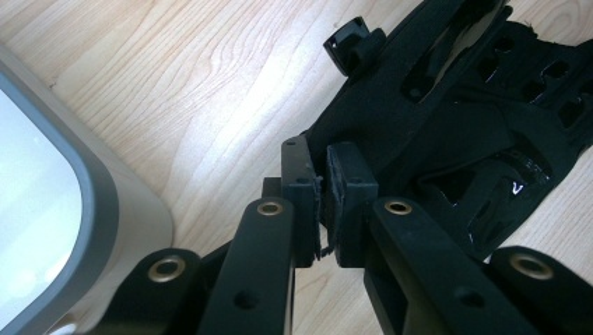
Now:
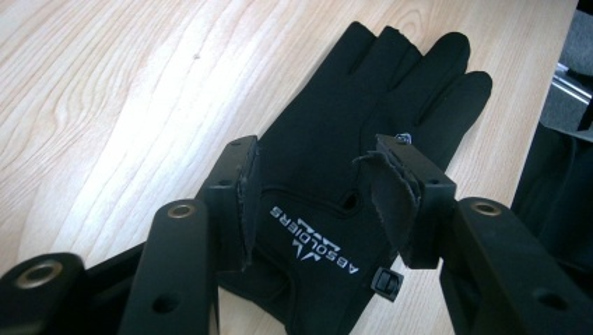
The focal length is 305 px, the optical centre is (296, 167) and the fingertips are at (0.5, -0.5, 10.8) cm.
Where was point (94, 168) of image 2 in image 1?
[236, 110]
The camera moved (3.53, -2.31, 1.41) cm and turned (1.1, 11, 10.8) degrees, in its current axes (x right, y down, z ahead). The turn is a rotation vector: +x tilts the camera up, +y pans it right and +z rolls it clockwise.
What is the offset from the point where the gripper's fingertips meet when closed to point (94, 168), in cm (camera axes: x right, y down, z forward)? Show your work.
Same point in image 1: (236, 110)
Lens distortion: small
Without the rotation = (236, 110) rotated by (-1.1, -11, -10.8) degrees = (163, 131)
Disparity in x = 163 − 94 = 69 px
Pixels from centre = 163 − 296 = -133 px
Depth = (focal length × move right − pixels from centre × move ahead) / disparity = (305 × 3.53 − (-133) × 1.41) / 69 = (1076.65 − (-187.53)) / 69 = 1264.18 / 69 = 18.3 cm
Right of the camera = (x − centre x) × depth / focal length = (94 − 296) × 18.3 / 305 = -12.1 cm
Down from the camera = (y − centre y) × depth / focal length = (168 − 167) × 18.3 / 305 = 0.1 cm
Offset = (right, down, depth) − fingertips = (-12.1, 0.1, 18.3) − (0.5, -0.5, 10.8) = (-12.6, 0.6, 7.5) cm
If I closed now, would that point be between the fingertips? no
